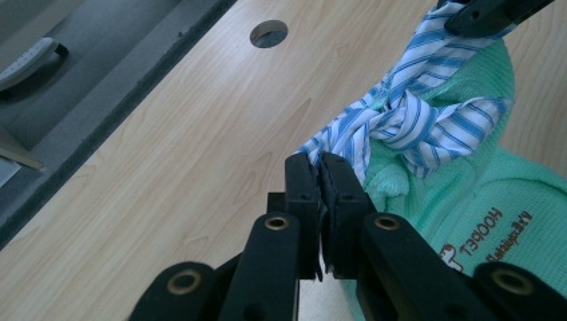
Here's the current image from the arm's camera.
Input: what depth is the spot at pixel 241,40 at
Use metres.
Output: roughly 0.365 metres
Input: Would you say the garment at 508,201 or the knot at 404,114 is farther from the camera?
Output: the garment
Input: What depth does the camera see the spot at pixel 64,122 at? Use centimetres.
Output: roughly 118.0 centimetres
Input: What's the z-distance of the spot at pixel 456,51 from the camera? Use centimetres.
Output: roughly 11.2 centimetres
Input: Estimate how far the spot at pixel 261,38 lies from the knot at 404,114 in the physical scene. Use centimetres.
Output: roughly 30.8 centimetres
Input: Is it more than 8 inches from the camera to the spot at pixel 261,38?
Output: yes
